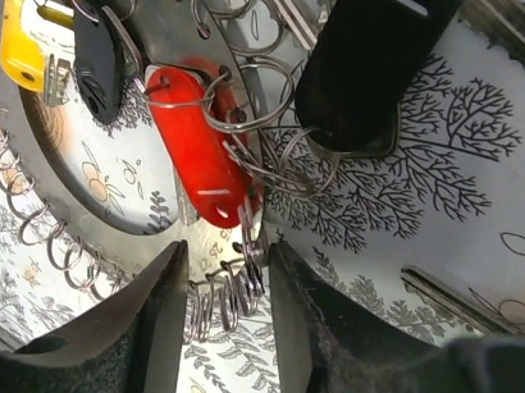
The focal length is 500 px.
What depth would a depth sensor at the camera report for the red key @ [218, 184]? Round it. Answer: About 14 centimeters.
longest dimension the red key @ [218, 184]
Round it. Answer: About 5 centimeters.
